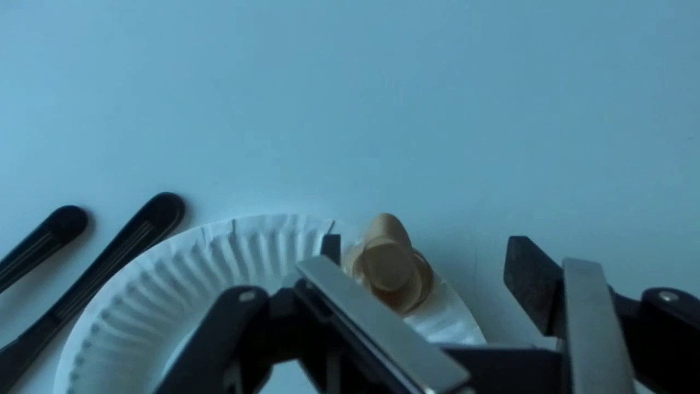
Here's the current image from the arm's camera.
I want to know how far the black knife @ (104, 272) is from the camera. 0.206 m.
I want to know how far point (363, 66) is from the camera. 0.193 m.
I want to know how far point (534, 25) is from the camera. 0.189 m.
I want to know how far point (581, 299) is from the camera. 0.106 m.
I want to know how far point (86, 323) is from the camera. 0.195 m.
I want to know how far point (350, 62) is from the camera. 0.193 m.
